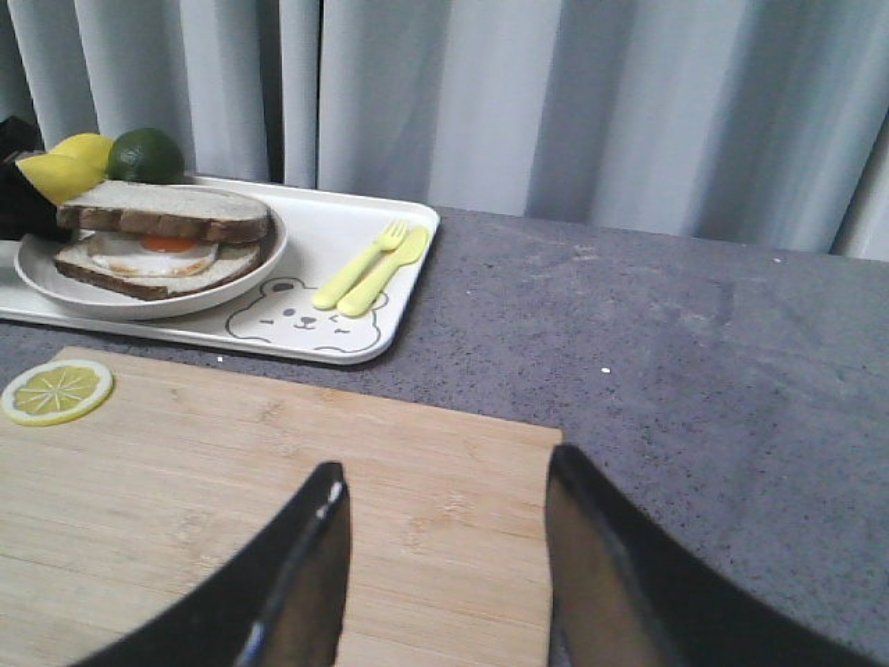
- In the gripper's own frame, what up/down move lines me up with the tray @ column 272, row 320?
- down: 110 millimeters
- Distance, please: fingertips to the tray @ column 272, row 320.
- 416 millimeters
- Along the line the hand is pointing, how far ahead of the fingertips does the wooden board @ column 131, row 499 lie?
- 194 millimeters
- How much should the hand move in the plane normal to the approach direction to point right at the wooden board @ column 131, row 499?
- left: 160 millimeters, then down: 137 millimeters
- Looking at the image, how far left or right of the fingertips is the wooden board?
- left: 160 millimeters
